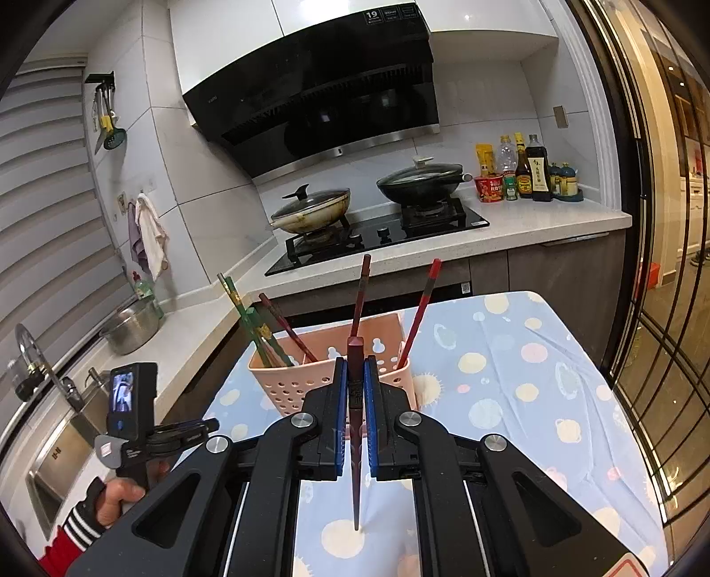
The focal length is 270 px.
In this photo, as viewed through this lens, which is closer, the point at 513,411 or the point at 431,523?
the point at 431,523

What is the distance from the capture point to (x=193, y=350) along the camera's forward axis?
0.578m

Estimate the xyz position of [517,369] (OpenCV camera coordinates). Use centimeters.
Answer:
(24.3, 10.7, 35.5)

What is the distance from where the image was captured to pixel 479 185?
3.250 ft

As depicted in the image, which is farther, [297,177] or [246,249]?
[297,177]

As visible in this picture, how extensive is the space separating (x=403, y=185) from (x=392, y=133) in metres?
0.366

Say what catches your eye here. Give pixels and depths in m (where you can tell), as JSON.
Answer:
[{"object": "basket", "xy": [306, 382], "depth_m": 0.297}, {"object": "dark red chopstick", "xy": [355, 426]}]

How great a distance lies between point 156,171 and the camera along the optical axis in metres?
0.673

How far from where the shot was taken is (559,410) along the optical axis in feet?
0.870

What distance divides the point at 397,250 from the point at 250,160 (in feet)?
2.714

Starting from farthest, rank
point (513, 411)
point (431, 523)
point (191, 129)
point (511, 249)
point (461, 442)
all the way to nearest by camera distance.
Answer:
point (191, 129) → point (511, 249) → point (513, 411) → point (461, 442) → point (431, 523)

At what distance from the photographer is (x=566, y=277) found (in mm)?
687

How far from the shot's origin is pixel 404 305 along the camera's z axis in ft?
2.640

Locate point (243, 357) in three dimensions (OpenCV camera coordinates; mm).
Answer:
(-268, 141, 604)

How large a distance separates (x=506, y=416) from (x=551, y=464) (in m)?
0.096

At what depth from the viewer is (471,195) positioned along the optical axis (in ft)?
3.693

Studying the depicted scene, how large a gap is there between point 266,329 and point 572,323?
39.38 inches

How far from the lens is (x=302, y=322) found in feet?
2.899
